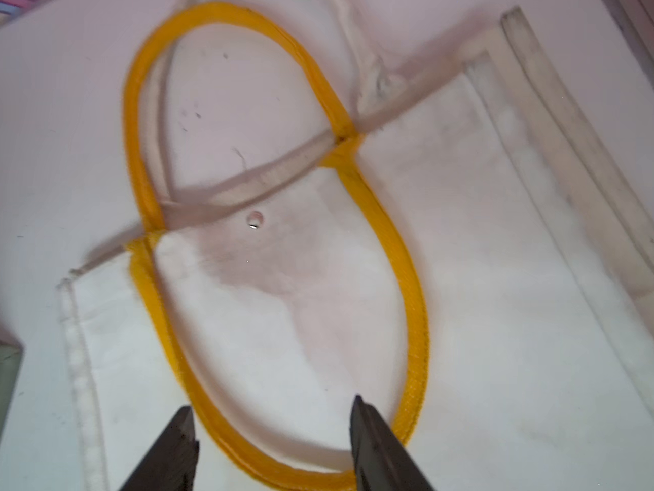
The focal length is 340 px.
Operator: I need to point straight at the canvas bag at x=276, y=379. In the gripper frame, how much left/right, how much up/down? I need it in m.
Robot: left by 0.003 m; down by 0.083 m
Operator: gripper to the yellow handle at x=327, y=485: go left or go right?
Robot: right
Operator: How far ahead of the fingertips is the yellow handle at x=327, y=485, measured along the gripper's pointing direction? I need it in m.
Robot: 0.049 m
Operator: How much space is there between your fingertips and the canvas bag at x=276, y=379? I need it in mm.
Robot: 121 mm
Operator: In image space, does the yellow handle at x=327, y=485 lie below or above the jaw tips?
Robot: below
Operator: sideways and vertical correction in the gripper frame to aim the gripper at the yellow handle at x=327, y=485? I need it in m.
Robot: right by 0.026 m; down by 0.116 m
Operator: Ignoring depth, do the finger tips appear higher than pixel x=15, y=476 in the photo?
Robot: yes
